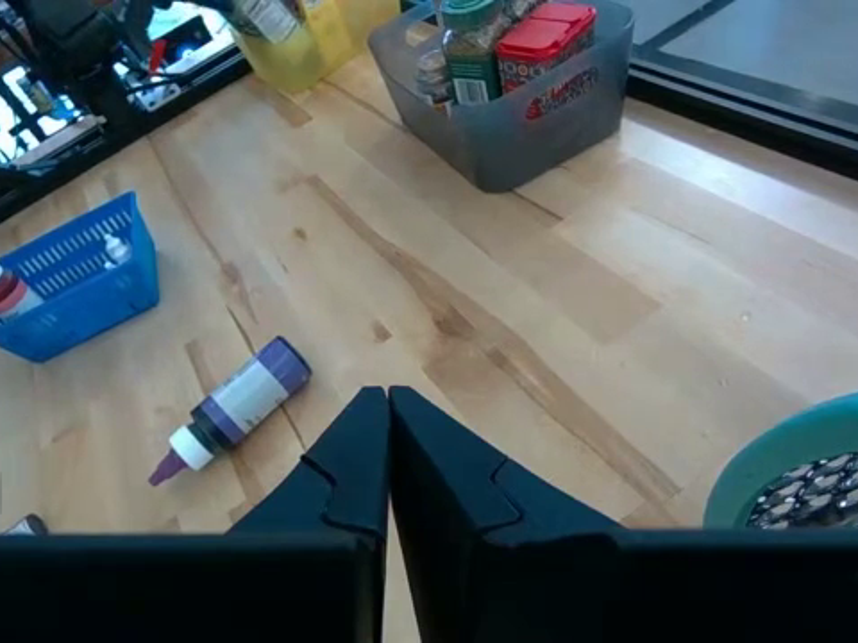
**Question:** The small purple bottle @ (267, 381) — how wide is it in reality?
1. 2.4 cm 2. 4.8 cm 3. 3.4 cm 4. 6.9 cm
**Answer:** 3. 3.4 cm

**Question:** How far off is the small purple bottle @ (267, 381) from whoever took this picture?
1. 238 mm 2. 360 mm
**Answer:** 2. 360 mm

